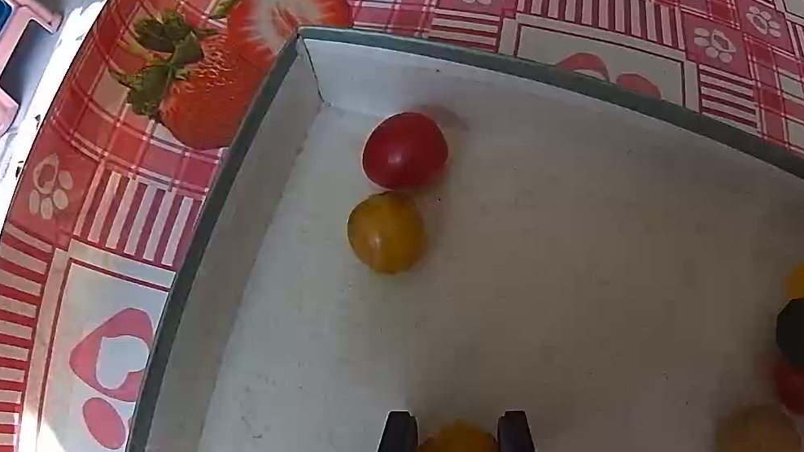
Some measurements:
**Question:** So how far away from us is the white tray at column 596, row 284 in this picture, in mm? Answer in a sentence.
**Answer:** The camera is 139 millimetres from the white tray at column 596, row 284.

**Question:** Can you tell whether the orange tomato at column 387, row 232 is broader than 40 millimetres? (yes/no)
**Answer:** no

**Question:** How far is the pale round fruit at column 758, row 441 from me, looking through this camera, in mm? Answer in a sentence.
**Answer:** It's 110 millimetres away.

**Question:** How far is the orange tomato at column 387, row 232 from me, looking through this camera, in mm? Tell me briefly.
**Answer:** Maybe 123 millimetres.

